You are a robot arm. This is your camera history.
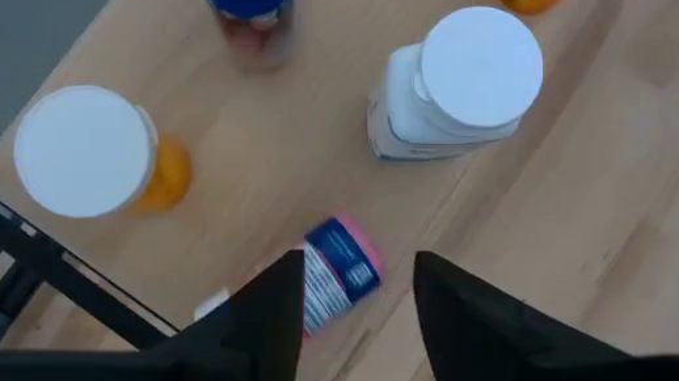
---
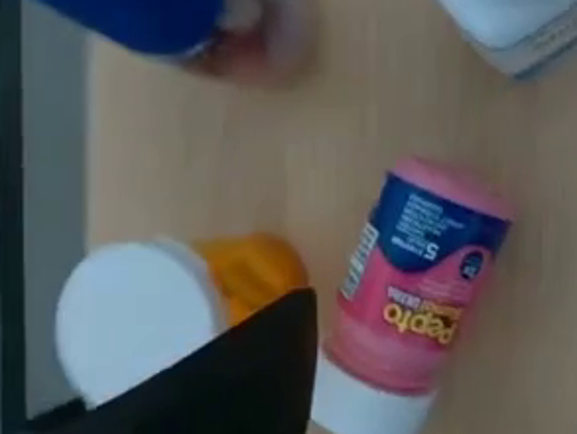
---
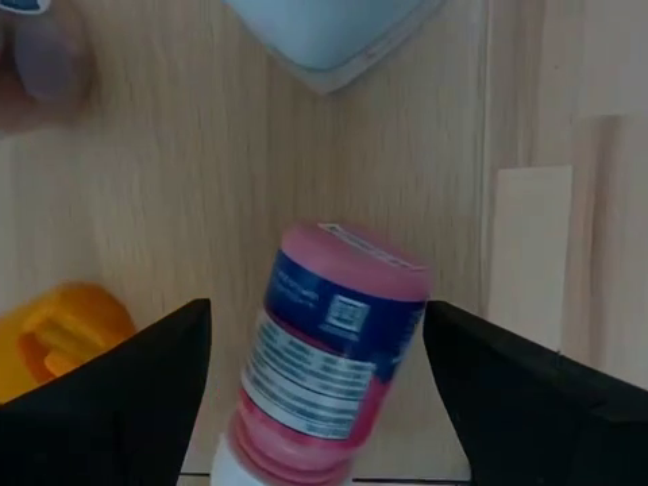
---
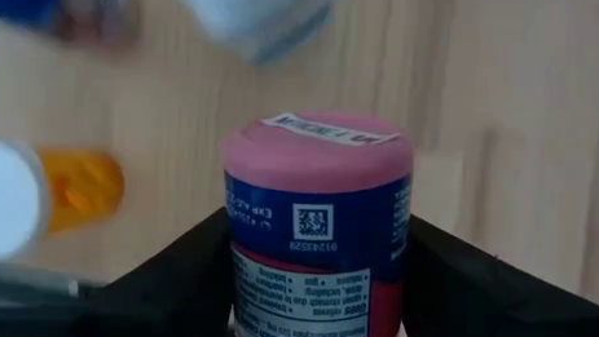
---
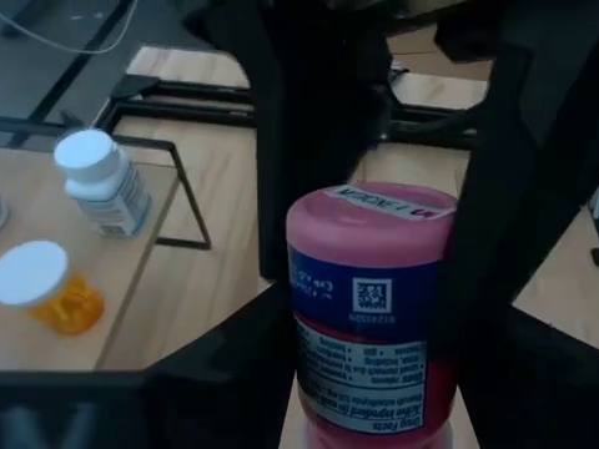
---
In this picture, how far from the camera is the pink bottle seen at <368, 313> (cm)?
about 7.5 cm

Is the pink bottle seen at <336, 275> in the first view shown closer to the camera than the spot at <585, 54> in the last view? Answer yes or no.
no

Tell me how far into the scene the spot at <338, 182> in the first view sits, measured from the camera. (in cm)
about 21.0 cm

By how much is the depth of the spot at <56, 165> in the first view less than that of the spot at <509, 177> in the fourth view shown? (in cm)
19.3 cm

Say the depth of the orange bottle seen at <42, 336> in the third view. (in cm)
about 11.3 cm

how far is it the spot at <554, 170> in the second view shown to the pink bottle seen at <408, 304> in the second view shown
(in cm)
about 6.3 cm

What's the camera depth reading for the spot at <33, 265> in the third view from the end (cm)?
about 13.3 cm

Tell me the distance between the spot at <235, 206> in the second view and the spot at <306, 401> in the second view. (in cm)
about 13.4 cm

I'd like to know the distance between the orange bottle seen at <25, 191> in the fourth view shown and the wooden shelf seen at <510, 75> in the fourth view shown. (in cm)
about 32.5 cm

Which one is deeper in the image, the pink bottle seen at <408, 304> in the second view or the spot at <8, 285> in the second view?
the spot at <8, 285> in the second view

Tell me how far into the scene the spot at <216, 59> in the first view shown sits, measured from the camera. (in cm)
about 21.0 cm

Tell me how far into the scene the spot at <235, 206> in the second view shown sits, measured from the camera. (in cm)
about 22.6 cm

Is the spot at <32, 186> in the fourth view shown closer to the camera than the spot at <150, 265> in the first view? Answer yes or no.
yes

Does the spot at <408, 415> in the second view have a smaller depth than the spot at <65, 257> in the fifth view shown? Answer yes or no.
yes

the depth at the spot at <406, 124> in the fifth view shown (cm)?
about 62.7 cm

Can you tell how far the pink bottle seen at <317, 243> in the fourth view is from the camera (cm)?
about 7.3 cm

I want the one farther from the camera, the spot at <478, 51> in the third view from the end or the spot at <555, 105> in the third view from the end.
the spot at <555, 105> in the third view from the end

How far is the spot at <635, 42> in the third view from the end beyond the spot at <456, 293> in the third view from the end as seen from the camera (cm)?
about 11.7 cm

